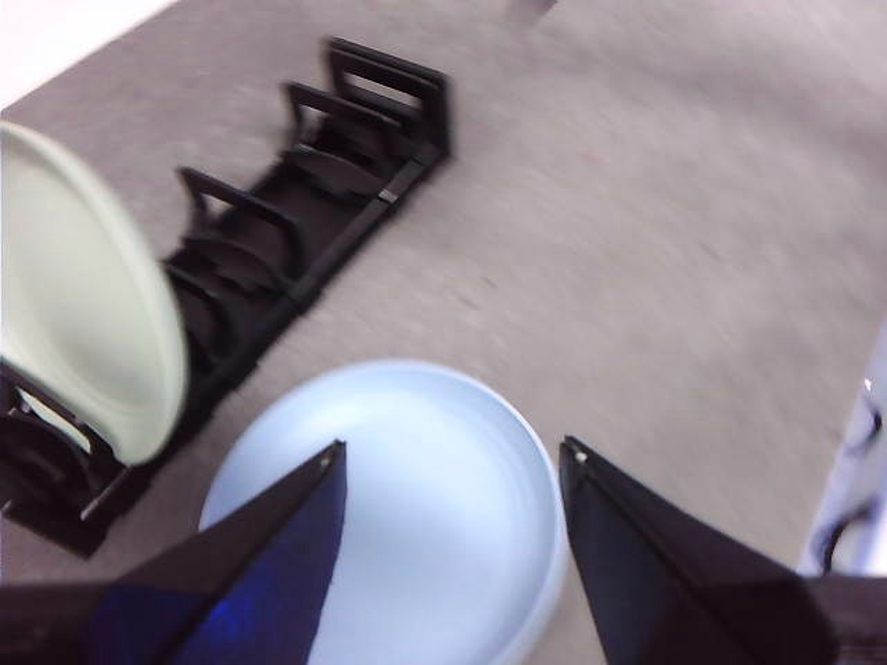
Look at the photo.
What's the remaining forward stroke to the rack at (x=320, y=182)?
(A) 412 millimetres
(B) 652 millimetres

A

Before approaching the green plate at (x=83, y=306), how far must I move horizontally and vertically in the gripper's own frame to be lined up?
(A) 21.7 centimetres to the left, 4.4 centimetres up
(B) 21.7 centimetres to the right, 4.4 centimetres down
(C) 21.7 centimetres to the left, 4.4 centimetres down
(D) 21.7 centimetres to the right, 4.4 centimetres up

C

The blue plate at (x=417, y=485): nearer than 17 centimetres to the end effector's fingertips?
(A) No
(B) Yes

A

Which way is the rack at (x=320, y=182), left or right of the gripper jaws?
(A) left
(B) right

A

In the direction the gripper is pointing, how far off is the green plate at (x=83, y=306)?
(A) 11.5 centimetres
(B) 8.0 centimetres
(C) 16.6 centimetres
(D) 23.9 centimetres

D

